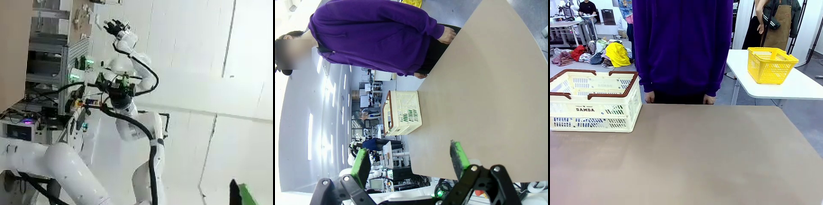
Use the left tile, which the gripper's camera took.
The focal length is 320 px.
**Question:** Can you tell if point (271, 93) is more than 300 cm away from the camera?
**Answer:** Yes

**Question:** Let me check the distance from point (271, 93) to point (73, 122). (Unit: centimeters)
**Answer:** 273.9

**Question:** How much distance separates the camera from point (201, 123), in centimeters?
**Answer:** 453.0

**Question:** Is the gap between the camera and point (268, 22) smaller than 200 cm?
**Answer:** No

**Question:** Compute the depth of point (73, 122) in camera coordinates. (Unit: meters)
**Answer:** 3.128

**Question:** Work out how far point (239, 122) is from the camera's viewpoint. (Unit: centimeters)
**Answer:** 442.6

